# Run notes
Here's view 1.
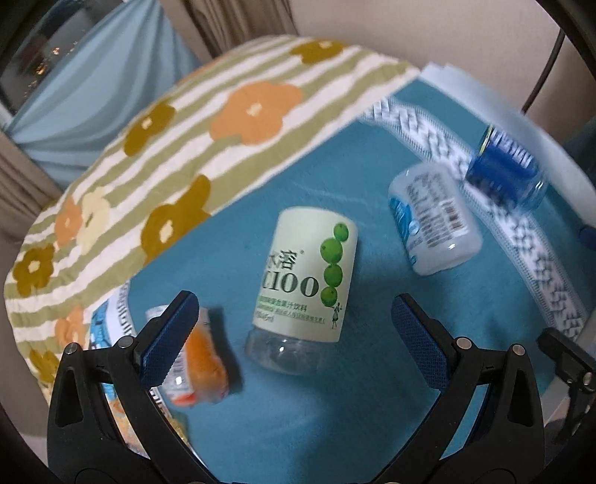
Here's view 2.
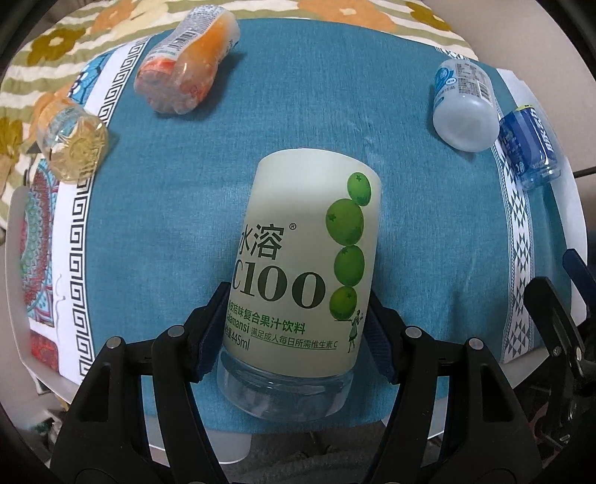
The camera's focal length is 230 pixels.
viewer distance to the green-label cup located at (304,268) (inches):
2.9
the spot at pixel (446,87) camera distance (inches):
5.1
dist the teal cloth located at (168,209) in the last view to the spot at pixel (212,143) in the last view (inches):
2.2
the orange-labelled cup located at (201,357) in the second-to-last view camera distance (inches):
5.8
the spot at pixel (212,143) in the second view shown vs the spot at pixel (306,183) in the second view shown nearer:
spot at pixel (306,183) in the second view shown
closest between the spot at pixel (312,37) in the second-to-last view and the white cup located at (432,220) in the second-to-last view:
white cup located at (432,220) in the second-to-last view
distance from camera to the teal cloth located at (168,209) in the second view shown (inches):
5.5
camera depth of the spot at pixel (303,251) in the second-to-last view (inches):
5.6
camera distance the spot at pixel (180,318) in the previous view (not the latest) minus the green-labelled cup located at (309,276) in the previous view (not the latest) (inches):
-1.9
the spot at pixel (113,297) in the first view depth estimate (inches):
9.6
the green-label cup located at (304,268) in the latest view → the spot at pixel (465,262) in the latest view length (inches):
6.2
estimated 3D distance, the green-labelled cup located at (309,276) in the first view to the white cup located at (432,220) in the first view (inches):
3.6
